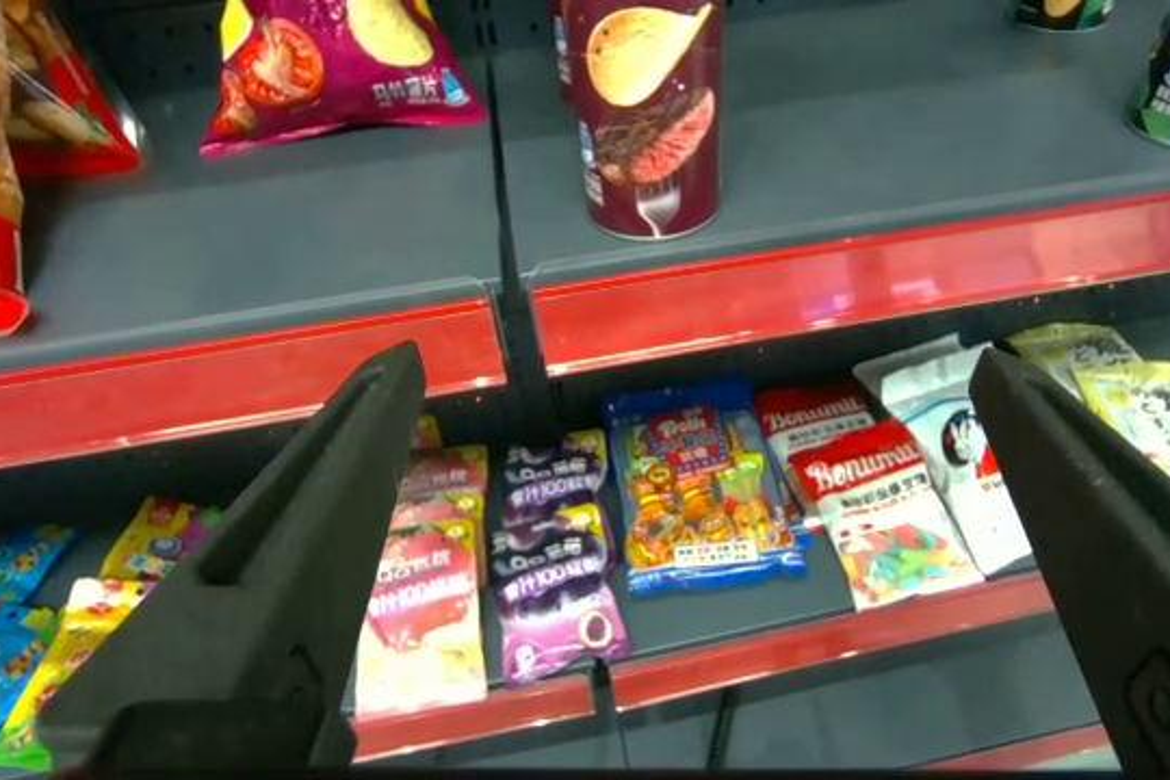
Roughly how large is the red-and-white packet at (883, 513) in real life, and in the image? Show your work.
True size: about 16.2 cm
Opposite edges: (849, 434), (919, 593)
Size in the image = sqrt((919 - 849)^2 + (593 - 434)^2) = 174 px
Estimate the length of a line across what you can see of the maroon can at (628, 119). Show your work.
True size: about 6.1 cm
Opposite edges: (577, 119), (718, 119)
Size in the image = 718 - 577 = 141 px
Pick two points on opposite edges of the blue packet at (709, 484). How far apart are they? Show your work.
True size: about 15.2 cm
Opposite edges: (622, 498), (774, 475)
Size in the image = sqrt((774 - 622)^2 + (498 - 475)^2) = 154 px
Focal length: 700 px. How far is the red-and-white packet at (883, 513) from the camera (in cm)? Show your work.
Distance = focal length * true size / size in the image = 700 * 16.2 / 174 = 65.2 cm
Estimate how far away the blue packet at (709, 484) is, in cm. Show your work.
Distance = focal length * true size / size in the image = 700 * 15.2 / 154 = 69.1 cm
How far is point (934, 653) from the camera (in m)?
1.009
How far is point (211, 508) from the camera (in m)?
0.736
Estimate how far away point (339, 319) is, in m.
0.303
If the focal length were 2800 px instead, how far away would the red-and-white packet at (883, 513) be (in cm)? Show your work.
Distance = focal length * true size / size in the image = 2800 * 16.2 / 174 = 260.7 cm
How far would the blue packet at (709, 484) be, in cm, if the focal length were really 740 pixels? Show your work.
Distance = focal length * true size / size in the image = 740 * 15.2 / 154 = 73.0 cm
